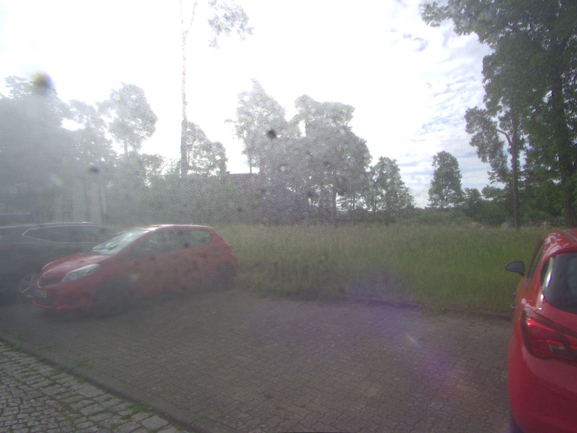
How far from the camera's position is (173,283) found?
713 centimetres

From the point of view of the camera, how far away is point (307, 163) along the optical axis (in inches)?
2254

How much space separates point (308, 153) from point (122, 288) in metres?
47.7

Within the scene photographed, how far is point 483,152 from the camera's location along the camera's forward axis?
41.2 m

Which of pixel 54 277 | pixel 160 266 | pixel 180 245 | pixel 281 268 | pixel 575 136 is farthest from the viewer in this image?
pixel 575 136

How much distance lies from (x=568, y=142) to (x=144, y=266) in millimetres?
27800

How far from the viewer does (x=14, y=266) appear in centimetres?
736

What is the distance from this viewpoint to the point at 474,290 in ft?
19.6

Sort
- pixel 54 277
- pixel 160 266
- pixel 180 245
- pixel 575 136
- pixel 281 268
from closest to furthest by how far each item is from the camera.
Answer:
pixel 54 277 → pixel 160 266 → pixel 180 245 → pixel 281 268 → pixel 575 136

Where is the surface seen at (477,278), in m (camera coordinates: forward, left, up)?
(6.20, -3.43, -1.09)

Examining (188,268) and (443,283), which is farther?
(188,268)

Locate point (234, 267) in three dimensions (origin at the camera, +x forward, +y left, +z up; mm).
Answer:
(8455, 1271, -1160)

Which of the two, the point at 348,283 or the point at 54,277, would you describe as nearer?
the point at 54,277

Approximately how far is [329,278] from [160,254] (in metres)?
3.49

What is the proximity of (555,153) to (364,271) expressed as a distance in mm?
21497

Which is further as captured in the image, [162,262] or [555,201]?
[555,201]

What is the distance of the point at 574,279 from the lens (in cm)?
209

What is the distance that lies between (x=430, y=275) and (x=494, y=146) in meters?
40.8

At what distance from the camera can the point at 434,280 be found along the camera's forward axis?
21.8 ft

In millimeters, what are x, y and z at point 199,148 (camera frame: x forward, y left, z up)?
(74955, 18270, 13394)

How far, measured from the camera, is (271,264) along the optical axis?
947cm

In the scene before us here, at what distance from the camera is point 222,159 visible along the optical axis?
73.0 metres

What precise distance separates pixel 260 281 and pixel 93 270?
343 centimetres
